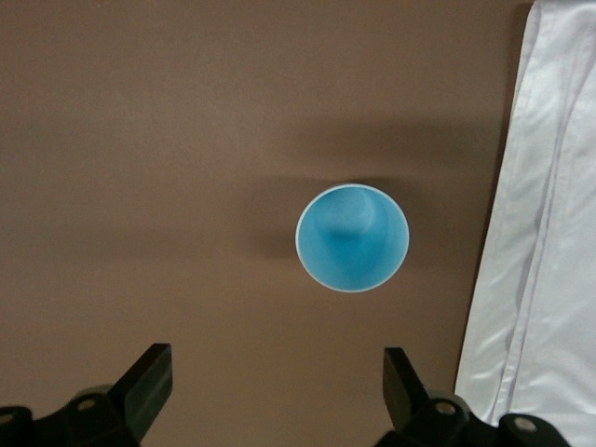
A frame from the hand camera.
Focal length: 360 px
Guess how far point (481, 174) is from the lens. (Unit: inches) 12.1
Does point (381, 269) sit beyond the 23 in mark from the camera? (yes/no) No
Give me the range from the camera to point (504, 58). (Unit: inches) 11.1
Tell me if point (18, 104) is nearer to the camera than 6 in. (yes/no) No
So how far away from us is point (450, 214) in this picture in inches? 12.5
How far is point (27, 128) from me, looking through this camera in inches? 12.7
